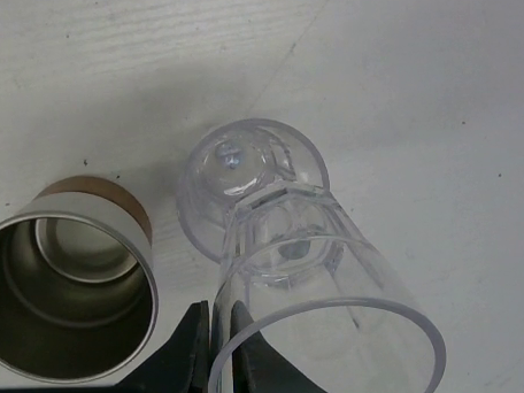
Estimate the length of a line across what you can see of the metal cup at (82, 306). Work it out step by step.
Real size ≈ 7.6 cm
Endpoints: (16, 214), (124, 364)
Size in the image = sqrt((124 - 16)^2 + (364 - 214)^2) = 185 px
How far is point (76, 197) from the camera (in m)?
0.19
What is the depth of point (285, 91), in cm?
24.1
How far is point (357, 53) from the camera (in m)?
0.24
